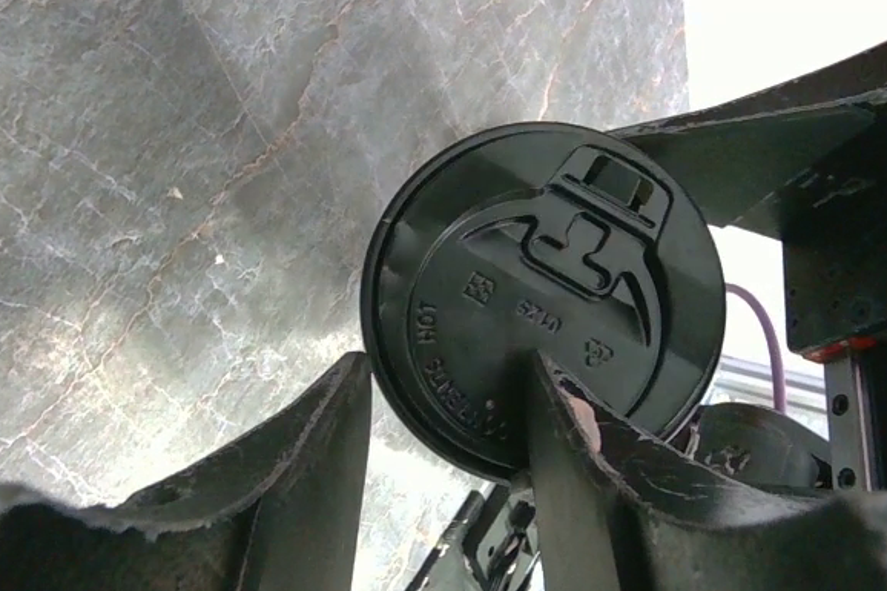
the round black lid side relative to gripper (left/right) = Right
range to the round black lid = 15.6 centimetres
